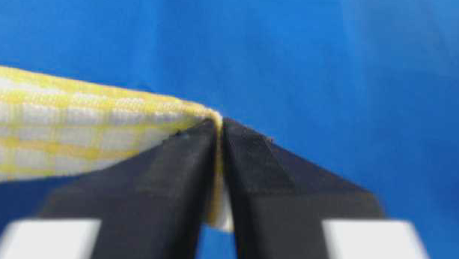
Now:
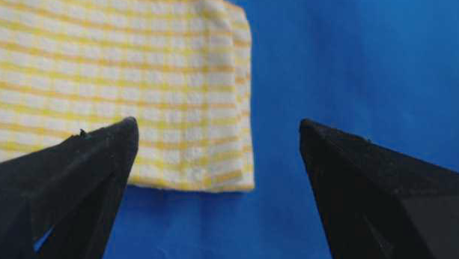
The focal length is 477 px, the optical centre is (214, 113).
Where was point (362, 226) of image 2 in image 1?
on the gripper
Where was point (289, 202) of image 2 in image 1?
out of view
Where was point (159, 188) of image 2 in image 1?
out of view
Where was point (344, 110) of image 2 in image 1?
hidden
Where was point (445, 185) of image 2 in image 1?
on the gripper
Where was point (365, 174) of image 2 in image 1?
on the gripper
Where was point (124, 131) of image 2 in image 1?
on the gripper
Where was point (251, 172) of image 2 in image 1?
out of view
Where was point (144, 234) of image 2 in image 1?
out of view
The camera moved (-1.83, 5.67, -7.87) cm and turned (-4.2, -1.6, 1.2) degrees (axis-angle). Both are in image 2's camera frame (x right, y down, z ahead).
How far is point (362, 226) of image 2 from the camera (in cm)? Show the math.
Match in image 1: it moves with the camera, so can't triangulate
Depth by eye ≈ 12.9 cm
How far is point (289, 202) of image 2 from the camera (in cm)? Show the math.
Match in image 1: out of view, so can't triangulate
Depth by eye ≈ 29.1 cm
